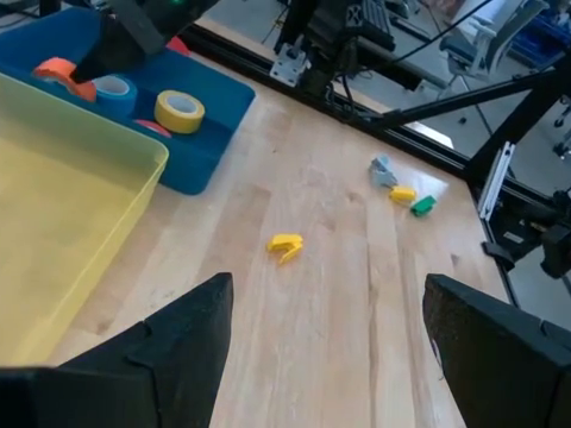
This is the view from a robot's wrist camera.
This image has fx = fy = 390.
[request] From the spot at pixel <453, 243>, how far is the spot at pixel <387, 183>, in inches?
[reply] approx 5.4in
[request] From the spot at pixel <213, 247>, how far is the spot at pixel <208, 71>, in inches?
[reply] approx 10.0in
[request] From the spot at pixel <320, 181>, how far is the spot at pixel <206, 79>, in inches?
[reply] approx 8.3in
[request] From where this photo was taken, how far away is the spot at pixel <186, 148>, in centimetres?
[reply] It's about 38.7cm away.
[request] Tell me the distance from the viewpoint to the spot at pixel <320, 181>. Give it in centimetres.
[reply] Close to 56.0cm.
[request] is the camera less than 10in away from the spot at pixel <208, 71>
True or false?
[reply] false
